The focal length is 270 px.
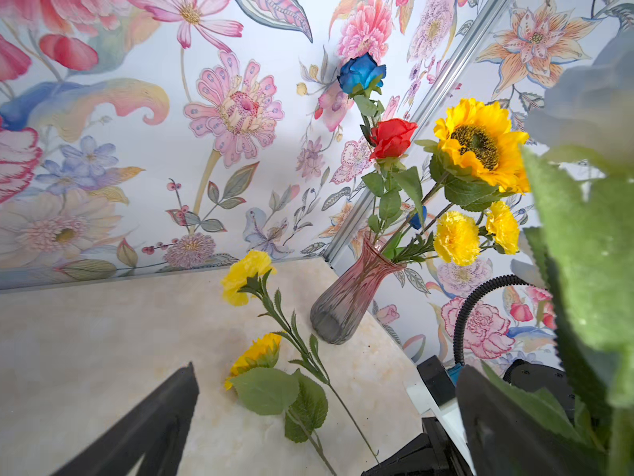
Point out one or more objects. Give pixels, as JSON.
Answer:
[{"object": "glass vase", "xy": [347, 304]}, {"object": "yellow pompom flower", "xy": [245, 277]}]

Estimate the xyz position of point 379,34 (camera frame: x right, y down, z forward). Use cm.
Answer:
(11.3, -34.4, 46.8)

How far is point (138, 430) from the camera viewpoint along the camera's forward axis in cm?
7.1

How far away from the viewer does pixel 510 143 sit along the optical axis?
9.88 inches

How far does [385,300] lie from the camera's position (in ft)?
2.613

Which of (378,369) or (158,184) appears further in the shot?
(378,369)

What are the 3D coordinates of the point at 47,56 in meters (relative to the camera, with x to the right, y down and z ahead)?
(-0.245, -0.155, 0.249)

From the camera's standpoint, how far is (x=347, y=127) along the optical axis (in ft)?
1.862

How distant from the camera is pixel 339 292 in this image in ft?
1.761

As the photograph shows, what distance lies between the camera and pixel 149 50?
0.290 meters

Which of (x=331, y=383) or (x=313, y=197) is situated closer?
(x=331, y=383)

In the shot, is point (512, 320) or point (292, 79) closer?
point (292, 79)

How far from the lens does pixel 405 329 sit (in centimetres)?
76.1

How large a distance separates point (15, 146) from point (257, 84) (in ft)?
0.888

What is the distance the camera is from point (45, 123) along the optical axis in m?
0.276

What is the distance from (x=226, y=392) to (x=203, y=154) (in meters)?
0.319

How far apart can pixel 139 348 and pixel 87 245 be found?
15.1 cm

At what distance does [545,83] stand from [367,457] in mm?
784
